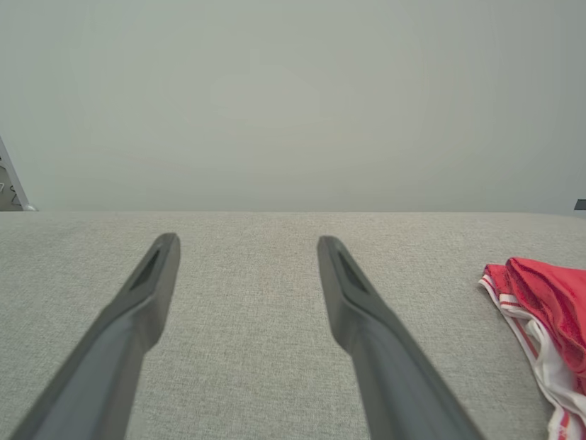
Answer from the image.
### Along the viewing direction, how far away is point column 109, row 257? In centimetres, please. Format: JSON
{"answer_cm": 36.3}

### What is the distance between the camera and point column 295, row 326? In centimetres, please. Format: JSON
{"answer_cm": 28.3}

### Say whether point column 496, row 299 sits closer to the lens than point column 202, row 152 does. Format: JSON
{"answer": true}

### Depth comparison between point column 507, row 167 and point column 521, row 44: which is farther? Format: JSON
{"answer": "point column 507, row 167"}

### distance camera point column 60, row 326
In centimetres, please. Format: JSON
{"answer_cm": 27.3}

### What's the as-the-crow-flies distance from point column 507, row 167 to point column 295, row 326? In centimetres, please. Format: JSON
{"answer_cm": 51.3}

